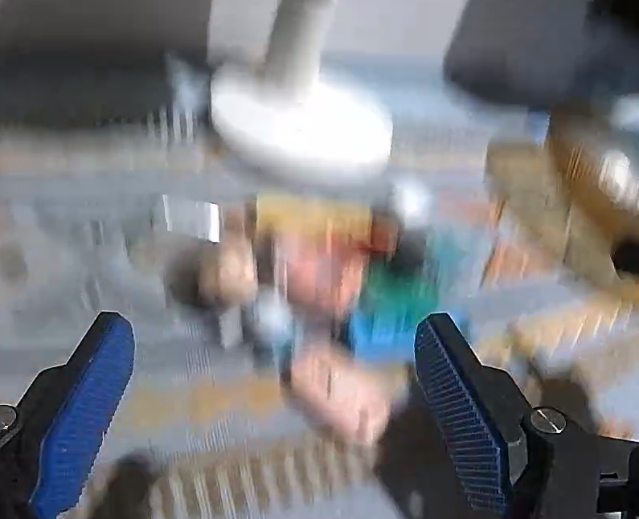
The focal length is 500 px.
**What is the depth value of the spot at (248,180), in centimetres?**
34.9 cm

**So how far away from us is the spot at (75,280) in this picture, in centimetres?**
25.2 cm

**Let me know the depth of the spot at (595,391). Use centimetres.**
30.1 cm

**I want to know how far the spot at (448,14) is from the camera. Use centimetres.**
47.8 cm

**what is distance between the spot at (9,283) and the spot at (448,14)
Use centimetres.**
48.7 cm

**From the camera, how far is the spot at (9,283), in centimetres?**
23.5 cm

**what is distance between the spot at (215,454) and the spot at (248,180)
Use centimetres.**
20.0 cm

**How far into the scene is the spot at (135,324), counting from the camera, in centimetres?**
24.7 cm

